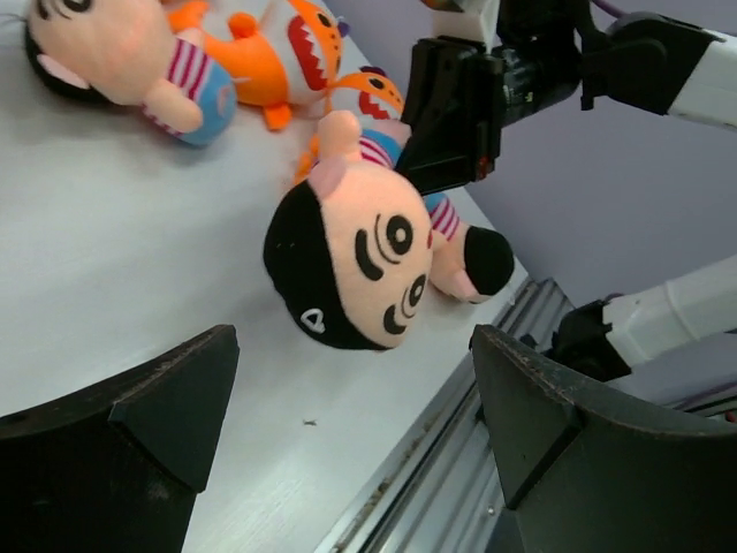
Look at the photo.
Which way should the end effector shift to line up with the orange shark @ (x=280, y=58), left or right?
A. right B. left
B

From the fingertips, how far forward (along the gripper axis) is the orange shark @ (x=280, y=58)?
A. 207.9 centimeters B. 42.2 centimeters C. 122.1 centimeters D. 71.8 centimeters
B

